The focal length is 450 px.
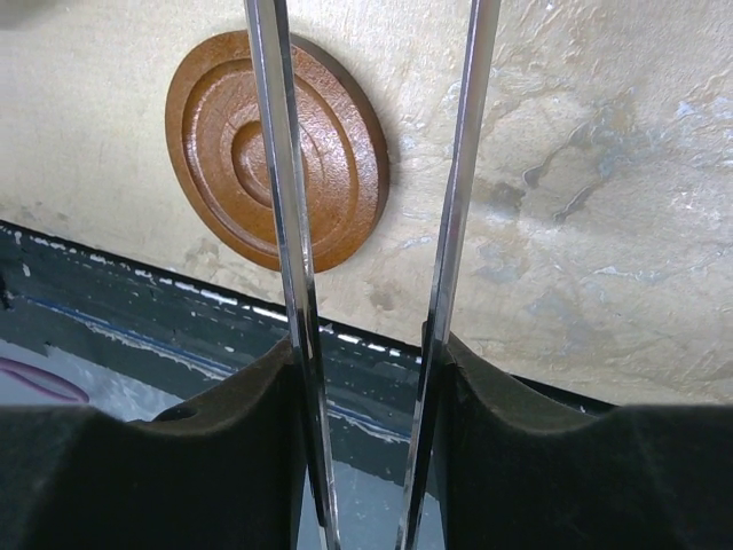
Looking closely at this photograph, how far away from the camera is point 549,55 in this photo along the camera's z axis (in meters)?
0.150

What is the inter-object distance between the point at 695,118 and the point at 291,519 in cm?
16.8

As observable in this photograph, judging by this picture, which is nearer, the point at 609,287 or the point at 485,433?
the point at 485,433

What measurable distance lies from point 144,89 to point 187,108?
0.036 meters

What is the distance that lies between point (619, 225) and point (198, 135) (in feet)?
0.606

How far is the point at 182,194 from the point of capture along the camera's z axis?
0.243 m

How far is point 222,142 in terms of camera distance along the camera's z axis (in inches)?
8.08

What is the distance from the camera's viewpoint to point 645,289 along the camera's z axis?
0.180 metres

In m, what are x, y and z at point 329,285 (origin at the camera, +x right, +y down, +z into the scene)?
(-0.024, 0.003, 0.240)

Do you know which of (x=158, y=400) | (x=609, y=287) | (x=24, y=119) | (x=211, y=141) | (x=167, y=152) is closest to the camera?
(x=609, y=287)

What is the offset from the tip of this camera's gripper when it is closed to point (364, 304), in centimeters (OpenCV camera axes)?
(-0.4, -0.4, 8.8)

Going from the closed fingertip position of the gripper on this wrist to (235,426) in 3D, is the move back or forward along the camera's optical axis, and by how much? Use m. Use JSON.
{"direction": "back", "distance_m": 0.085}

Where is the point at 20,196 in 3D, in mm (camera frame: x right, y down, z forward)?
(-237, -57, 297)

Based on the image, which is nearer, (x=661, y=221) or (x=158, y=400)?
(x=661, y=221)

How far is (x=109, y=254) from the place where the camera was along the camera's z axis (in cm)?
29.6

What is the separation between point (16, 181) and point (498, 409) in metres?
0.344

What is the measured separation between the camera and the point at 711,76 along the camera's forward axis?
5.41 inches

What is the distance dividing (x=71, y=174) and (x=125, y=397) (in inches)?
7.74

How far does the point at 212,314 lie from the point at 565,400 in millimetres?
210

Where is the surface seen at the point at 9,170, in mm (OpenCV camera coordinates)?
(-234, -71, 286)

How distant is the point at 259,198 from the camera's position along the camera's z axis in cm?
21.7

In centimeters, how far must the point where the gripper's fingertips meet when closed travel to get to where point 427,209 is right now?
7.0

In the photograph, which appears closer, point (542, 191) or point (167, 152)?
point (542, 191)

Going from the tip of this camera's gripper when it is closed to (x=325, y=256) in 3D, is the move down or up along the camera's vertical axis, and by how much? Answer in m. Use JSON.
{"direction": "up", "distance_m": 0.028}

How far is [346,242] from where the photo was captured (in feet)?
0.670

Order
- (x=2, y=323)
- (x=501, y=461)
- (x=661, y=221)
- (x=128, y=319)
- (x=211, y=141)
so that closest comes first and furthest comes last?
(x=501, y=461) → (x=661, y=221) → (x=211, y=141) → (x=128, y=319) → (x=2, y=323)

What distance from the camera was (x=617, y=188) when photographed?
0.164 m
